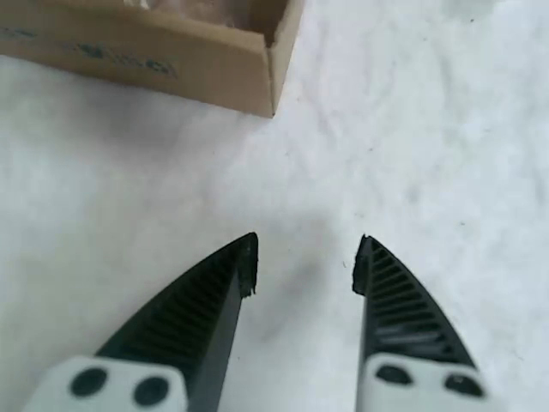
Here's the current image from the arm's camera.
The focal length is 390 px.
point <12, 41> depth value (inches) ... 5.8
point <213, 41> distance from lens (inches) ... 4.1
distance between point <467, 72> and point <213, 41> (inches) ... 4.4
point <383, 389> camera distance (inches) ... 2.8
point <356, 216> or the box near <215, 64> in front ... box near <215, 64>
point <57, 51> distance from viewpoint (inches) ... 5.7
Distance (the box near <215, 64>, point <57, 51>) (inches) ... 2.7
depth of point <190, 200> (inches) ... 6.3
